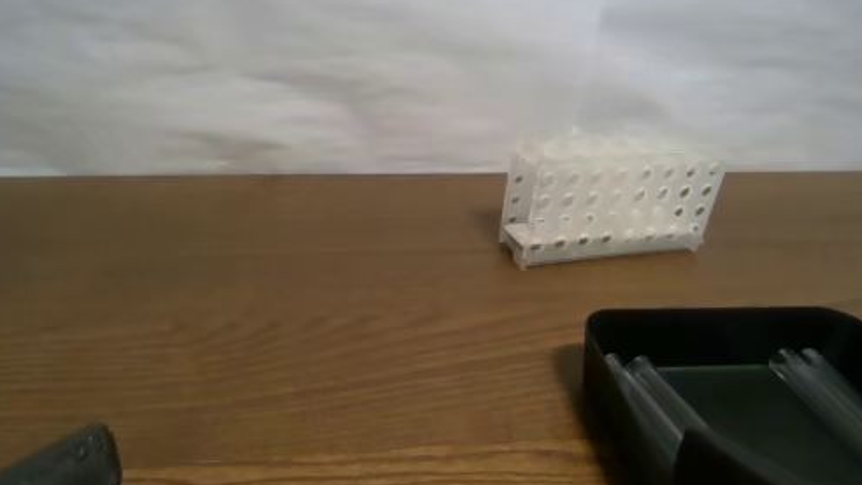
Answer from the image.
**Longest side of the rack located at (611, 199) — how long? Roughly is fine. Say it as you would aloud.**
one hundred eighty-three millimetres

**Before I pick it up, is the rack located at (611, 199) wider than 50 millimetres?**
yes

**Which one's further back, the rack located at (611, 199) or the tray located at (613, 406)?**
the rack

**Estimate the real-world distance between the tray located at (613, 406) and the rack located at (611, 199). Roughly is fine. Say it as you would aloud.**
two hundred four millimetres

